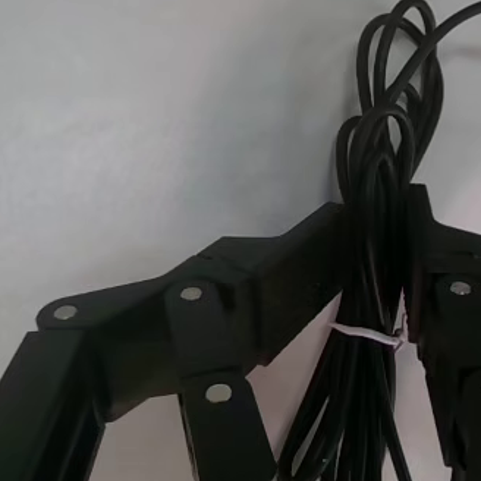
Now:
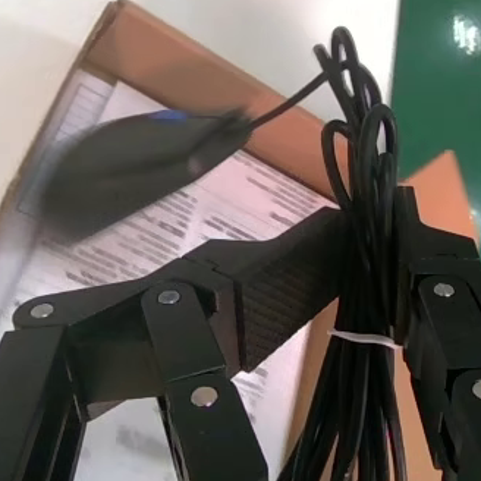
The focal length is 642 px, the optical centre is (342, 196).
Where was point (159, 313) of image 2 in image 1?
on the gripper
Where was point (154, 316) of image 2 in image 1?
on the gripper
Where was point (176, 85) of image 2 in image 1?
out of view
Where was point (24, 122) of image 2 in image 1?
out of view
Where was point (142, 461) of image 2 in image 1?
out of view
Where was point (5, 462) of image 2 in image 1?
on the gripper
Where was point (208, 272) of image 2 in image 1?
on the gripper
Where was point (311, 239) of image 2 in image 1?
on the gripper
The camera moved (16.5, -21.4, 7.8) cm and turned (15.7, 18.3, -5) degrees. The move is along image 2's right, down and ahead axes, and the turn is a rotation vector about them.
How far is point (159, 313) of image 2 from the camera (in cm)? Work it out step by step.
In image 1: it moves with the camera, so can't triangulate
Estimated depth ≈ 10.6 cm
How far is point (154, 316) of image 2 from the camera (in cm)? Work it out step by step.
In image 1: it moves with the camera, so can't triangulate
Estimated depth ≈ 10.5 cm
